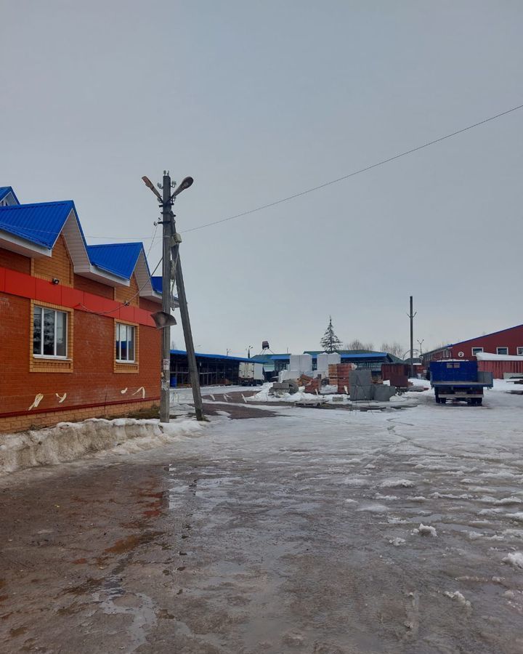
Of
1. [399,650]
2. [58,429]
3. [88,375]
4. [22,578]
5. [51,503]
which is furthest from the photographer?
[88,375]

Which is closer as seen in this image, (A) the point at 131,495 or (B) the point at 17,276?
(A) the point at 131,495

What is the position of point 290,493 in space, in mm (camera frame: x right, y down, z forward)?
(429, 2419, 7082)

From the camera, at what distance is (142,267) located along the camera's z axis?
18.7 m

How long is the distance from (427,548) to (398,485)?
8.88 ft

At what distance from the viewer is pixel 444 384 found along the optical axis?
2542cm

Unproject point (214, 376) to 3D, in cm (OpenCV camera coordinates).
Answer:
(-526, 559, 5456)

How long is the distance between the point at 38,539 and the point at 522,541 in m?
4.98

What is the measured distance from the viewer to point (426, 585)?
389 centimetres

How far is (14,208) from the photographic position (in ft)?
43.4

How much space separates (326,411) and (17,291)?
13889 mm

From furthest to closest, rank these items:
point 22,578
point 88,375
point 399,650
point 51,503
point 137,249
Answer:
point 137,249 → point 88,375 → point 51,503 → point 22,578 → point 399,650

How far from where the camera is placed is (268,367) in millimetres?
75125

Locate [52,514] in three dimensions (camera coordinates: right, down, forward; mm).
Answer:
(-2618, 2345, 6094)

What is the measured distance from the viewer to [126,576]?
4.11 m

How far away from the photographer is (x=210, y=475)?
838 cm

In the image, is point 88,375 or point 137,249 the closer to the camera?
point 88,375

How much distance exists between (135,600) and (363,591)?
1.75 meters

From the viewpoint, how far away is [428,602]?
11.8 feet

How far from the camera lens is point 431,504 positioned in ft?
20.7

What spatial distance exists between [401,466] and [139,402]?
1207 cm

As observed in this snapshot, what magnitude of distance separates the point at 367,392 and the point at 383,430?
12796 millimetres
